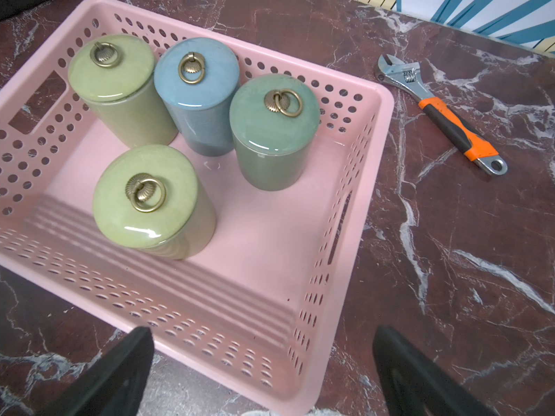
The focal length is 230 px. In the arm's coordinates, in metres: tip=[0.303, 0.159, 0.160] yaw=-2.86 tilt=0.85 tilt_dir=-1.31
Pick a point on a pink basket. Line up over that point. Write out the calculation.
Pink basket: pixel (223, 288)
Going straight down, the gripper lands at: (259, 320)
Gap right in the image ≈ -0.038 m
Gap up in the image ≈ 0.027 m
Image right, in the arm's axes = (cos(yaw), sin(yaw)) = (cos(-2.86), sin(-2.86)) = (-0.961, -0.278)
Image up, in the arm's axes = (-sin(yaw), cos(yaw)) = (0.278, -0.961)
Move = gap right × image right + gap up × image up = -0.038 × (-0.961, -0.278) + 0.027 × (0.278, -0.961) = (0.044, -0.015) m
Target = tip + move = (0.303, 0.159) + (0.044, -0.015) = (0.347, 0.144) m
Distance to move = √(0.044² + (-0.015)²) = 0.046 m
Lined up already (within 0.02 m)? 0.046 ≥ 0.02, so no
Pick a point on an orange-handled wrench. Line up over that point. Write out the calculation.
Orange-handled wrench: pixel (446, 115)
Going straight down, the gripper lands at: (259, 320)
Gap right in the image ≈ 0.231 m
Gap up in the image ≈ 0.218 m
Image right, in the arm's axes = (cos(yaw), sin(yaw)) = (cos(-2.86), sin(-2.86)) = (-0.961, -0.278)
Image up, in the arm's axes = (-sin(yaw), cos(yaw)) = (0.278, -0.961)
Move = gap right × image right + gap up × image up = 0.231 × (-0.961, -0.278) + 0.218 × (0.278, -0.961) = (-0.161, -0.274) m
Target = tip + move = (0.303, 0.159) + (-0.161, -0.274) = (0.142, -0.115) m
Distance to move = √((-0.161)² + (-0.274)²) = 0.318 m
Lined up already (within 0.02 m)? 0.318 ≥ 0.02, so no
